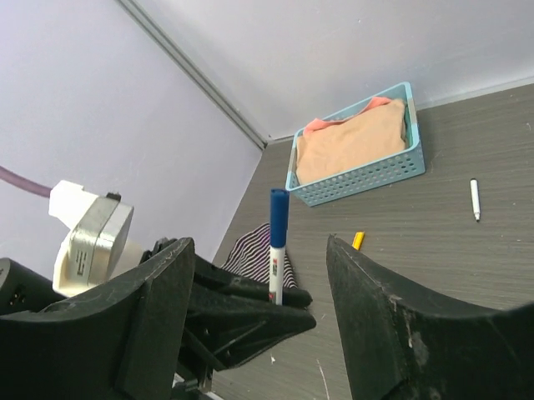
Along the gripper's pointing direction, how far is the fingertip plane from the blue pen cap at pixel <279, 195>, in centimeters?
Around 4.7 centimeters forward.
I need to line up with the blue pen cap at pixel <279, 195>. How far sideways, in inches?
Maybe 0.5 inches right.
